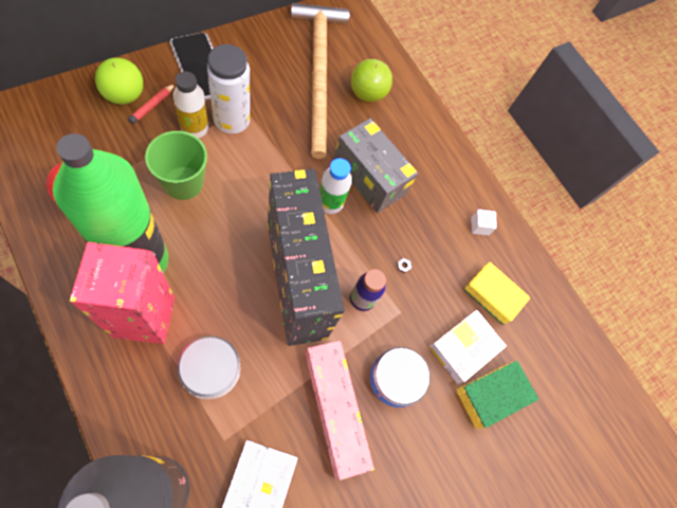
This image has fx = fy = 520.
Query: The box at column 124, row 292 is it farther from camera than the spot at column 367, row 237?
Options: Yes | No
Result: No
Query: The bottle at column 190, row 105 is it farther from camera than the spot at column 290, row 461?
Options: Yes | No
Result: Yes
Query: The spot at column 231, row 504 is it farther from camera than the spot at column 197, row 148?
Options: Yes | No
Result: No
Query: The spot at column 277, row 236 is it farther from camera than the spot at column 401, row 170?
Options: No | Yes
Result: No
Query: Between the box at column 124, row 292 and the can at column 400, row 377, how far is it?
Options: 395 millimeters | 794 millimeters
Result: 395 millimeters
